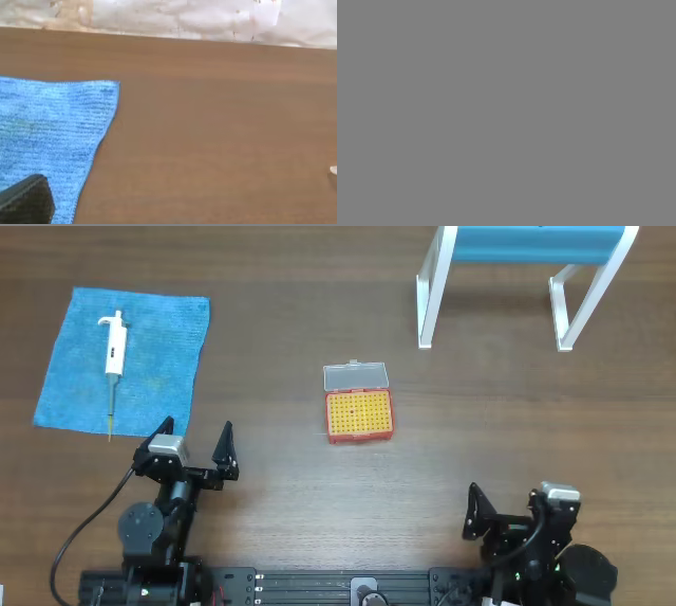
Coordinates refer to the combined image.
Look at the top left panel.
**Along the approach axis only, how far from the fingertips to the cloth located at [38, 134]?
(a) 19.8 centimetres (b) 10.8 centimetres**
a

**What side-to-side motion aligns the claw with the cloth located at [38, 134]?
(a) 18.6 centimetres to the right (b) 18.6 centimetres to the left**
b

